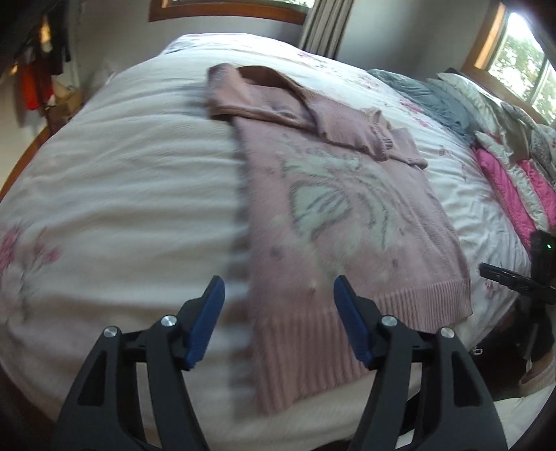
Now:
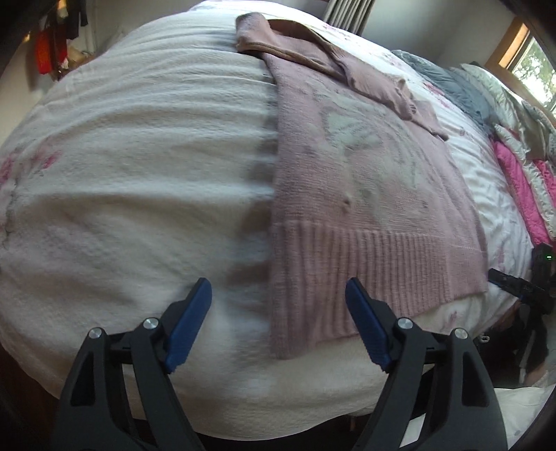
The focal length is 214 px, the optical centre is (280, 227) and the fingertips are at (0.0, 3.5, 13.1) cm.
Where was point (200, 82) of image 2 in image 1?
[173, 168]
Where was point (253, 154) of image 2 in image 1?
[228, 254]
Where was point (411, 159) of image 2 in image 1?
[383, 213]
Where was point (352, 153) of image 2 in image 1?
[319, 235]
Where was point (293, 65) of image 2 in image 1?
[264, 127]
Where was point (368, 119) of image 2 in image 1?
[338, 181]
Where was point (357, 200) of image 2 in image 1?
[323, 284]
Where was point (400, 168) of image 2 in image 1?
[370, 231]
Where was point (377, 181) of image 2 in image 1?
[343, 259]
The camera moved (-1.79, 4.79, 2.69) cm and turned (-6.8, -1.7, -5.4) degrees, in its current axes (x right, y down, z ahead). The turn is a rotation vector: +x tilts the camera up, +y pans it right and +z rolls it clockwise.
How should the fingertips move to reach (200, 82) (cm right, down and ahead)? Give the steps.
Same point in image 1: (173, 168)
Lens distortion: too large to triangulate
Estimated depth ≈ 16.0 cm
Right of the camera ≈ -7.7 cm
Down from the camera ≈ -14.1 cm
Offset = (right, down, depth) - fingertips = (-7.7, -14.1, 16.0) - (0.0, 3.5, 13.1) = (-7.7, -17.6, 2.9) cm
Is that point where the fingertips would close? no
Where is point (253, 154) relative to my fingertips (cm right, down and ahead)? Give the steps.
Same point in image 1: (228, 254)
Lens distortion: small
Without the rotation = (228, 254) rotated by (6.8, 1.7, 5.4) degrees = (234, 224)
Disparity in y = 224 - 154 = 70 px
Pixels from centre = 224 - 227 = -3 px
Depth = (focal length × move down - pixels from centre × move ahead) / disparity = (214 × 4.79 - (-3) × 2.69) / 70 = (1025.06 - (-8.07)) / 70 = 1033.13 / 70 = 14.8 cm
Right of the camera ≈ -1.9 cm
Down from the camera ≈ -5.4 cm
Offset = (right, down, depth) - fingertips = (-1.9, -5.4, 14.8) - (0.0, 3.5, 13.1) = (-1.9, -8.9, 1.7) cm
Is that point where the fingertips would close? no
